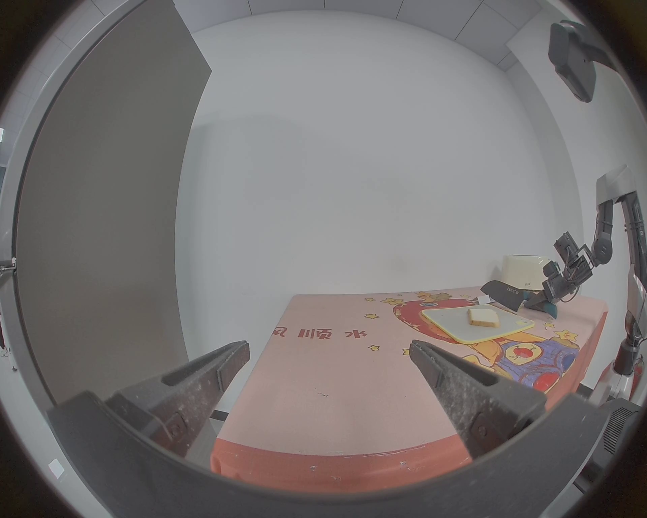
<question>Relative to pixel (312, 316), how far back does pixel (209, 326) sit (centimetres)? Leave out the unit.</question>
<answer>21.9</answer>
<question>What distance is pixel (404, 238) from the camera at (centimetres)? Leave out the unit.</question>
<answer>68.0</answer>
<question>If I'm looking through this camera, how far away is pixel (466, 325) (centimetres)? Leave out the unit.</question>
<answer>31.7</answer>
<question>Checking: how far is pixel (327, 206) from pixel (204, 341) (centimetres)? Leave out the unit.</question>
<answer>79.7</answer>
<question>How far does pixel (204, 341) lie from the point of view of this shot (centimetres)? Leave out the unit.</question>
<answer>65.6</answer>
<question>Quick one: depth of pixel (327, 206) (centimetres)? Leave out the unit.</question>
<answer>66.5</answer>
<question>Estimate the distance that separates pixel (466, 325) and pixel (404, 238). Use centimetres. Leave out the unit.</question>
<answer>43.2</answer>
